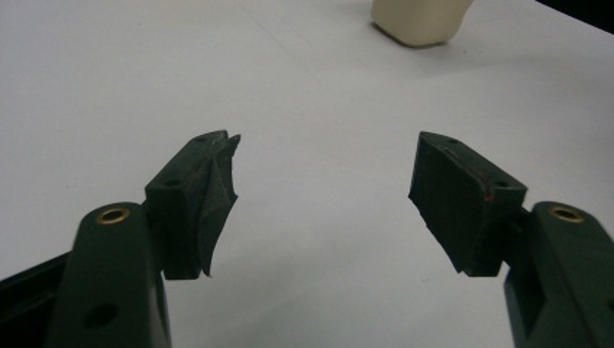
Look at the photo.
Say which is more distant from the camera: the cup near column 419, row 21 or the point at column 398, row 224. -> The cup near column 419, row 21.
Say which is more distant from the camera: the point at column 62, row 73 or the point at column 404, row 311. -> The point at column 62, row 73.
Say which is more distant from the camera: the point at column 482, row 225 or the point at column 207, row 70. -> The point at column 207, row 70.
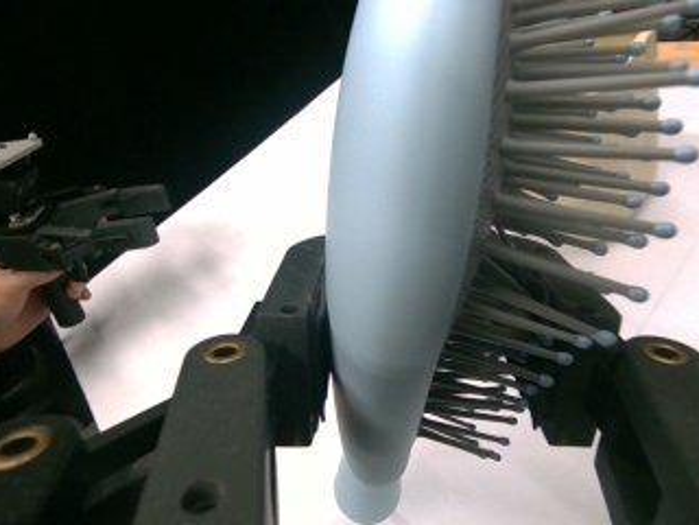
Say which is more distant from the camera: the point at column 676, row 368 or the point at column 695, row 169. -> The point at column 695, row 169.
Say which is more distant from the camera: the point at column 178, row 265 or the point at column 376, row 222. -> The point at column 178, row 265.
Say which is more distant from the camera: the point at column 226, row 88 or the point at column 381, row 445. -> The point at column 226, row 88.
